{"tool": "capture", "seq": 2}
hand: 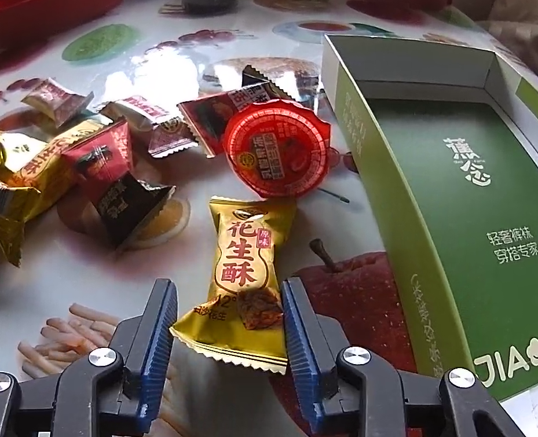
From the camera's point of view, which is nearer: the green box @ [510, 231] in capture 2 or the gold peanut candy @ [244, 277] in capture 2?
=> the gold peanut candy
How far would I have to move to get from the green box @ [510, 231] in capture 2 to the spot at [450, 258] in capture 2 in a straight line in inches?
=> 1.8 in
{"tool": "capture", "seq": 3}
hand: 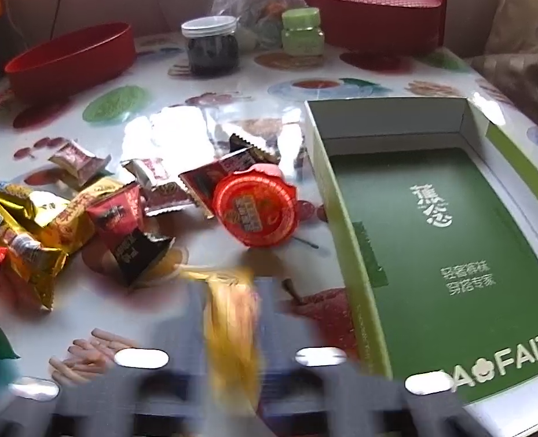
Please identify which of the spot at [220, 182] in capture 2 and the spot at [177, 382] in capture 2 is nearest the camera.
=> the spot at [177, 382] in capture 2
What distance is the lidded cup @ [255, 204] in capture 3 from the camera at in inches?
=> 7.6 in
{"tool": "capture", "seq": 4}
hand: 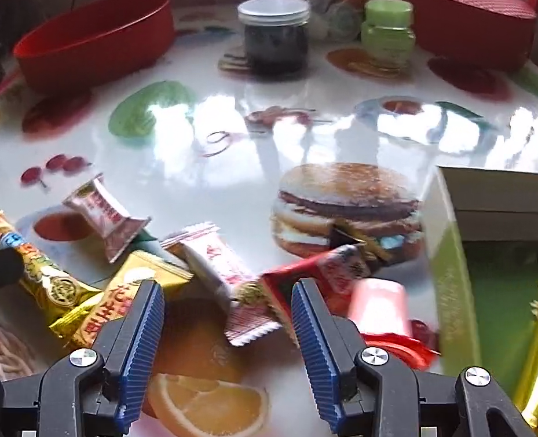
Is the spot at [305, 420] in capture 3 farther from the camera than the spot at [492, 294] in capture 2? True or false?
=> false
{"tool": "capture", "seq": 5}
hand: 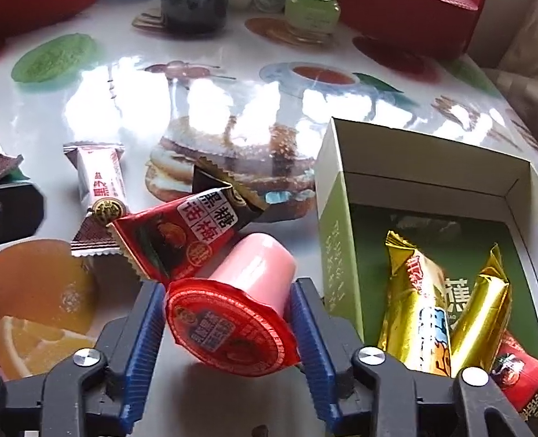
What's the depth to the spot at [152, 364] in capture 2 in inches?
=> 3.1 in
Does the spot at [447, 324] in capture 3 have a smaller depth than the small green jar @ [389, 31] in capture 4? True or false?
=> true
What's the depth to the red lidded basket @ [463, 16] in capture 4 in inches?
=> 12.0 in
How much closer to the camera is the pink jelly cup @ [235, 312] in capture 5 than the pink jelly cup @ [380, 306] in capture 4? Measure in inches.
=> 1.6 in
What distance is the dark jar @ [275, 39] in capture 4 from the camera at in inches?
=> 12.2 in
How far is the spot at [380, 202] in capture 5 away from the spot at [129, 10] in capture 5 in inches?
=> 13.0 in
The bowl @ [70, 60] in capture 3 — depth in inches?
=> 14.8 in
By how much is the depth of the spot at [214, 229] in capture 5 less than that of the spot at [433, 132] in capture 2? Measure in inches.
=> 2.2 in
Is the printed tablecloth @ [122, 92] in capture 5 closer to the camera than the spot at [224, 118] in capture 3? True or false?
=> true
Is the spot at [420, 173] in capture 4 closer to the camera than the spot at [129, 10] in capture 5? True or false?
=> true
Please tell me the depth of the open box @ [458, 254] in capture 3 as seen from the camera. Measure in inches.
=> 7.5 in
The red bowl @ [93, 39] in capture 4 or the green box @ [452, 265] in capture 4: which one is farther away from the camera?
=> the red bowl
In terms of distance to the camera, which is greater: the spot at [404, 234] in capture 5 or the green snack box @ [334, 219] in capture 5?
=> the spot at [404, 234] in capture 5
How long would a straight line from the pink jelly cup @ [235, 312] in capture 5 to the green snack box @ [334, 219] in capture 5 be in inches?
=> 2.6 in
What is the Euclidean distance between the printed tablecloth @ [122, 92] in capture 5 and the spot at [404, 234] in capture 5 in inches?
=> 7.9 in
